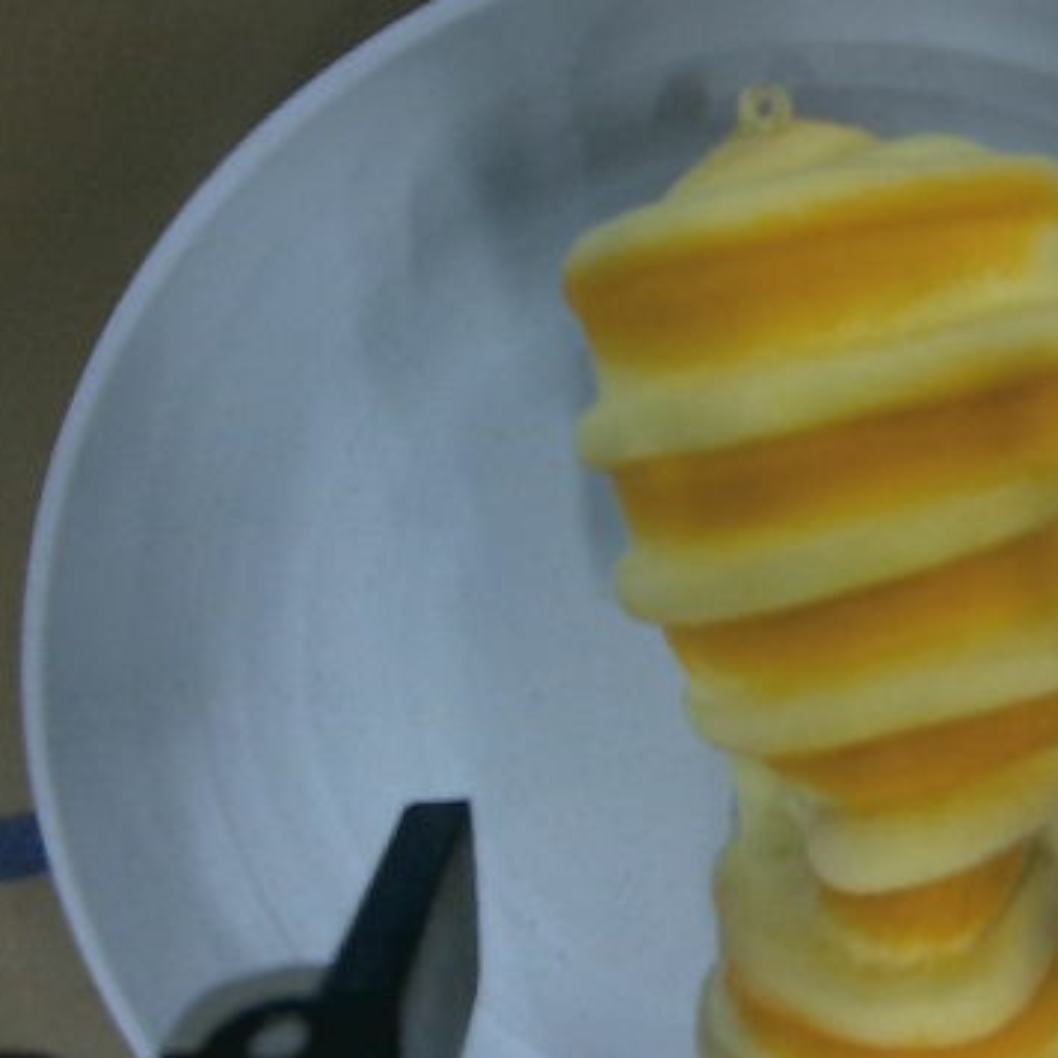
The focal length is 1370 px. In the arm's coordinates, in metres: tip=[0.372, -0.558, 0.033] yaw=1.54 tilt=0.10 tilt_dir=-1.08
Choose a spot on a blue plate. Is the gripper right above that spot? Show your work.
Blue plate: pixel (306, 537)
Spot straight below the gripper: (801, 861)
Gap right in the picture ~ -0.068 m
Gap up in the picture ~ 0.031 m
Picture right, in the arm's axes = (cos(yaw), sin(yaw)) = (cos(1.54), sin(1.54)) = (0.031, 1.000)
Picture up, in the arm's axes = (-sin(yaw), cos(yaw)) = (-1.000, 0.031)
Move = gap right * picture right + gap up * picture up = -0.068 * (0.031, 1.000) + 0.031 * (-1.000, 0.031) = (-0.033, -0.067) m
Target = tip + move = (0.372, -0.558) + (-0.033, -0.067) = (0.339, -0.625) m
Length of the move = sqrt((-0.033)**2 + (-0.067)**2) = 0.075 m
Lined up (within 0.02 m)? 0.075 >= 0.02, so no
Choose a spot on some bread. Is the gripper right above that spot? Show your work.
Bread: pixel (884, 594)
Spot straight below the gripper: (801, 861)
Gap right in the picture ~ 0.009 m
Gap up in the picture ~ 0.037 m
Picture right, in the arm's axes = (cos(yaw), sin(yaw)) = (cos(1.54), sin(1.54)) = (0.031, 1.000)
Picture up, in the arm's axes = (-sin(yaw), cos(yaw)) = (-1.000, 0.031)
Move = gap right * picture right + gap up * picture up = 0.009 * (0.031, 1.000) + 0.037 * (-1.000, 0.031) = (-0.037, 0.010) m
Target = tip + move = (0.372, -0.558) + (-0.037, 0.010) = (0.335, -0.548) m
Length of the move = sqrt((-0.037)**2 + 0.010**2) = 0.038 m
Lined up (within 0.02 m)? 0.038 >= 0.02, so no
